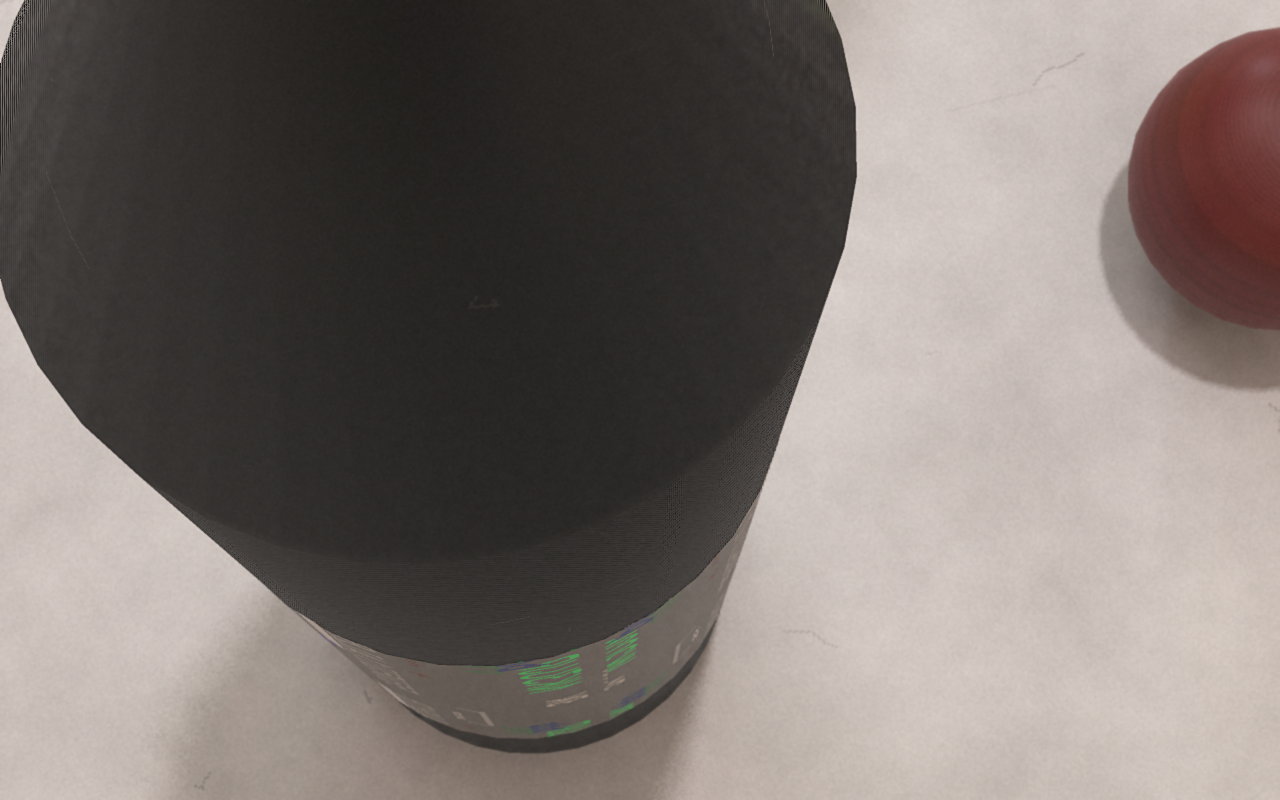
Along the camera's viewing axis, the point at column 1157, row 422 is 0.41 metres out.
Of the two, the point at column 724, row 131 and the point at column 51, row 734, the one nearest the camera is the point at column 724, row 131.
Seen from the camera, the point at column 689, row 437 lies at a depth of 0.17 metres.
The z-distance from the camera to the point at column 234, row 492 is 0.16 metres.
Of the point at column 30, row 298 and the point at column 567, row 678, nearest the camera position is the point at column 30, row 298.
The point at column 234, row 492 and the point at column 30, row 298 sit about 0.03 metres from each other.
